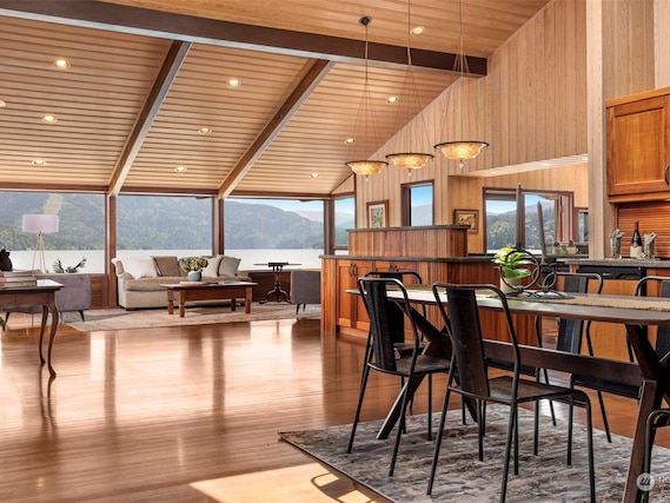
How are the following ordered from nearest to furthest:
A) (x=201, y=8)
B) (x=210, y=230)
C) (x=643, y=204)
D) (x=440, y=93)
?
(x=643, y=204), (x=201, y=8), (x=440, y=93), (x=210, y=230)

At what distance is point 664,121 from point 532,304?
298 centimetres

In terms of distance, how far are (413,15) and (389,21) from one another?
308 mm

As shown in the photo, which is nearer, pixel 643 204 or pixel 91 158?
pixel 643 204

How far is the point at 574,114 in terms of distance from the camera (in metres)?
8.48

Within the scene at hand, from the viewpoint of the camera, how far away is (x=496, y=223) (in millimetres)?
11336

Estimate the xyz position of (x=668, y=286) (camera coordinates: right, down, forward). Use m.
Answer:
(1.73, 0.18, 3.53)

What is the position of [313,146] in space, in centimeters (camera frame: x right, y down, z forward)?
(-36, -181, 1184)

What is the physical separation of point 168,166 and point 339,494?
9768mm

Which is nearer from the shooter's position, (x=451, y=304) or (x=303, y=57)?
(x=451, y=304)

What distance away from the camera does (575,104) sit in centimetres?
845

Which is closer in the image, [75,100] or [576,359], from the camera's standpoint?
[576,359]

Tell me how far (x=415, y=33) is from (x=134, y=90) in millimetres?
3779

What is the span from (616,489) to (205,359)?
418cm

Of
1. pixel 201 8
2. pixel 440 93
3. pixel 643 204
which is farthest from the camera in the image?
pixel 440 93

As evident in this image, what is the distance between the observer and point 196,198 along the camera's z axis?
1347cm

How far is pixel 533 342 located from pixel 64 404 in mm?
4186

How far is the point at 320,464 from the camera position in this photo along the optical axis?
318 cm

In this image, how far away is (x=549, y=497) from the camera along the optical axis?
2686 mm

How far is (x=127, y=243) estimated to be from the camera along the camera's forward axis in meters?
13.0

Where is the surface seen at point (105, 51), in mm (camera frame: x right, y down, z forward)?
(-2781, -2425, 8356)

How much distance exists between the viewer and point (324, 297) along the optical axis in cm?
848

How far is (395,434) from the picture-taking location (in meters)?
3.65
